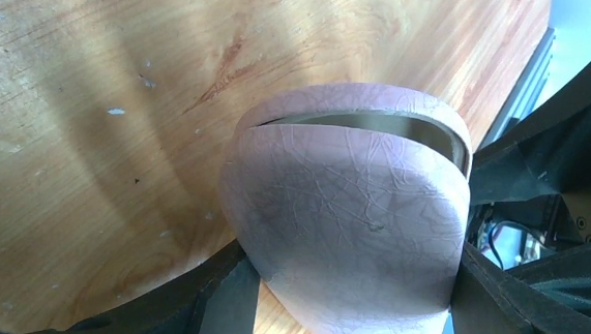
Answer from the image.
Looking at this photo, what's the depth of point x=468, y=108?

Looks like 0.342 m.

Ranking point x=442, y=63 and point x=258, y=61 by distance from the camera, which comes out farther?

point x=442, y=63

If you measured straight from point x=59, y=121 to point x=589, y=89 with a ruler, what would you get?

The distance is about 0.171 m.

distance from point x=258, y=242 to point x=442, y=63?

Best guess: 0.211 m.

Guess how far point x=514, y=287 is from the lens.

Looks like 0.093 m.

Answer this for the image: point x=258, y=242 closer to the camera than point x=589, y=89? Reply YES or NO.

YES

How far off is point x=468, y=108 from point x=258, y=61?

About 0.245 m.

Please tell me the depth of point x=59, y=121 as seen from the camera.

Maybe 0.104 m.

